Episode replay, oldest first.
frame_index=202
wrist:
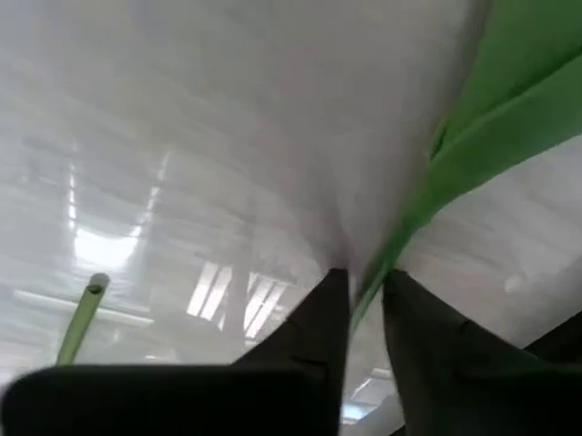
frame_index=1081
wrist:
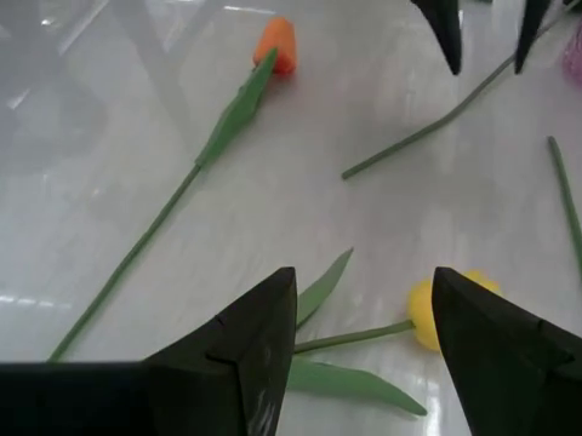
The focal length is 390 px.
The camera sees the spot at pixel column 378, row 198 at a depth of 261 mm.
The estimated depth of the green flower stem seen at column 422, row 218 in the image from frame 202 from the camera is 88 mm.
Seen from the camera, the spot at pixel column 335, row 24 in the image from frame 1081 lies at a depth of 381 mm.
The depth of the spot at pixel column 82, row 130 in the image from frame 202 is 77 mm.
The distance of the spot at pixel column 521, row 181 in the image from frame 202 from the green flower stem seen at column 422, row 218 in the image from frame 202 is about 23 mm.
